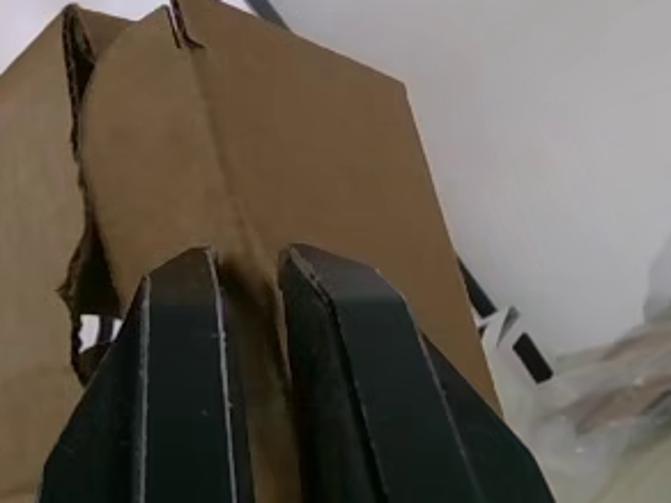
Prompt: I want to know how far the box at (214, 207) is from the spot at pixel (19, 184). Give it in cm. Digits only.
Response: 4.3

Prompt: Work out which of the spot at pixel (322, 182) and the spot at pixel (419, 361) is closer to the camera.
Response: spot at pixel (419, 361)

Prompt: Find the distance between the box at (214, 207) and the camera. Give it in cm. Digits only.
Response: 10.5

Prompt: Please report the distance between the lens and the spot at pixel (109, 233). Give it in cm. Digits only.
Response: 11.6

